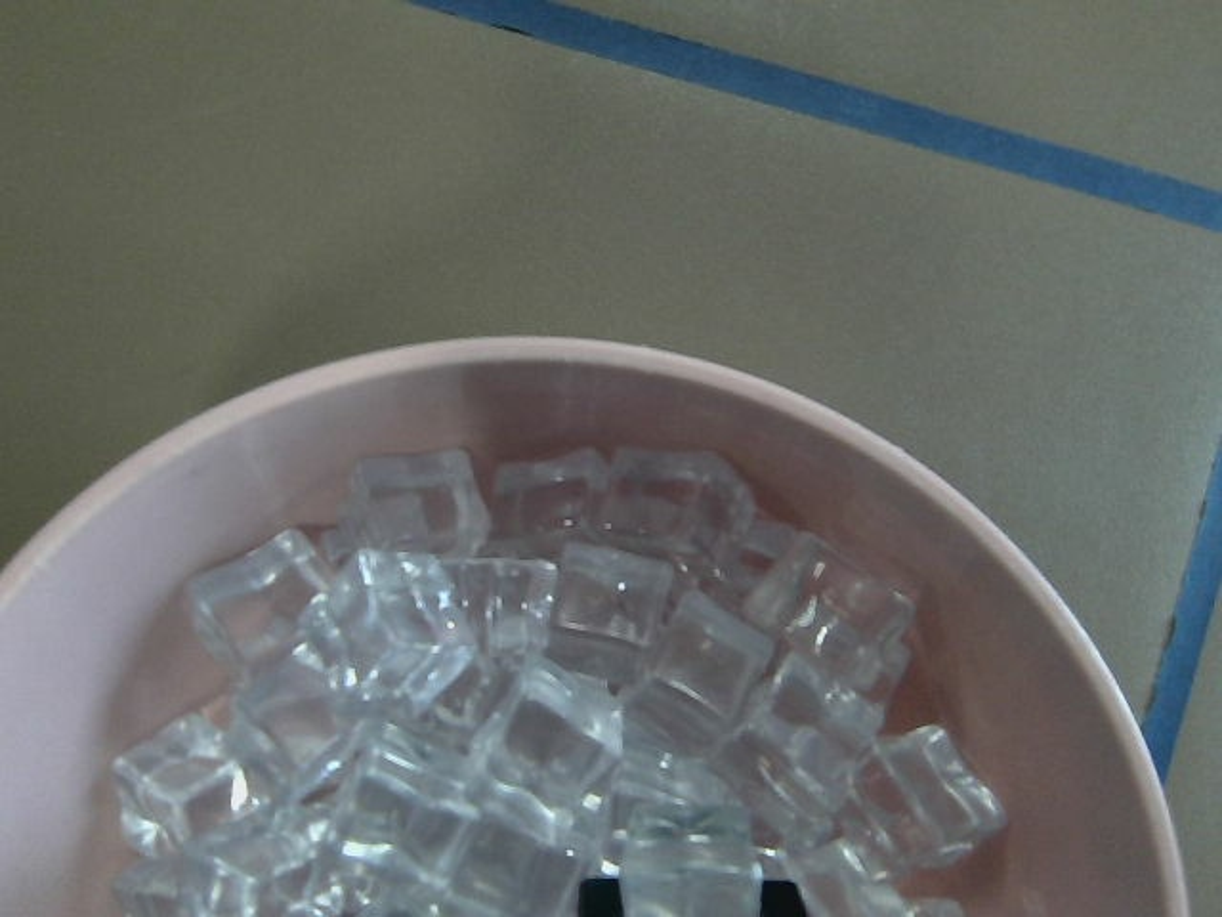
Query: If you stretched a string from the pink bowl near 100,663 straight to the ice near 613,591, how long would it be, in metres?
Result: The segment joining the pink bowl near 100,663 and the ice near 613,591 has a length of 0.096 m.
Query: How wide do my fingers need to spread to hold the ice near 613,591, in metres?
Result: The ice near 613,591 is approximately 0.020 m in width.
